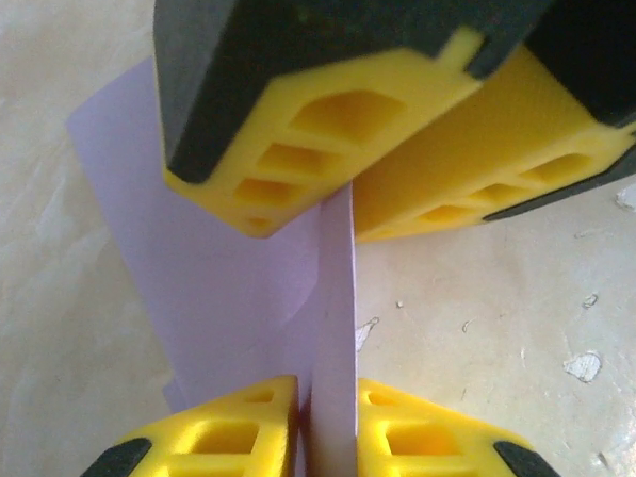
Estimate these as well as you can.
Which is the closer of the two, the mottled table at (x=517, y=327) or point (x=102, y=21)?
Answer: mottled table at (x=517, y=327)
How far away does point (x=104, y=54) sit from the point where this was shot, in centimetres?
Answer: 15.9
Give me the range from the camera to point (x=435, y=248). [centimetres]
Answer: 11.4
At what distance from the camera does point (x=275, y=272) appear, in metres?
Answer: 0.118
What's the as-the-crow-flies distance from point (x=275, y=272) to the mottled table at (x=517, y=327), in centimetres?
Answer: 6.5
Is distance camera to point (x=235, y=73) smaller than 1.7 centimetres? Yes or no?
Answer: no
